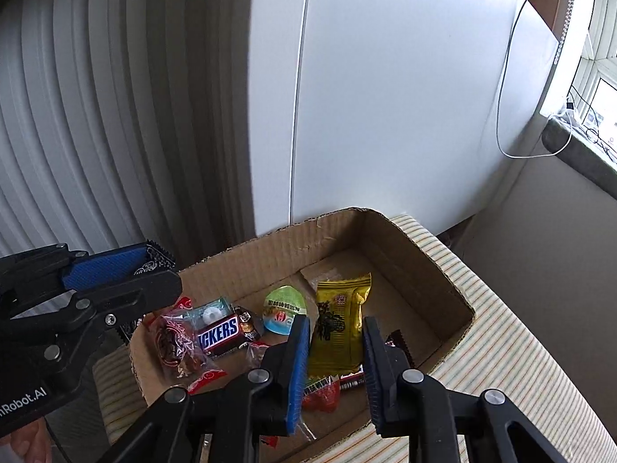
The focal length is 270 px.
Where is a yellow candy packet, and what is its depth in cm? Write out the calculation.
Pixel: (336, 347)
Edge pixels: (316, 322), (361, 327)
Apparent span = √((361 - 316)² + (327 - 322)²) = 45 px
Real span ≈ 1.8 cm
Distance from the camera = focal length · real span / apparent span = 270 · 1.8 / 45 = 10.8 cm
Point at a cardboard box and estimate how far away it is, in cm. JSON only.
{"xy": [412, 297], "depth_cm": 27.1}
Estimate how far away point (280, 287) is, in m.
0.256
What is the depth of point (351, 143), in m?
0.239
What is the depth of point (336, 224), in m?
0.280
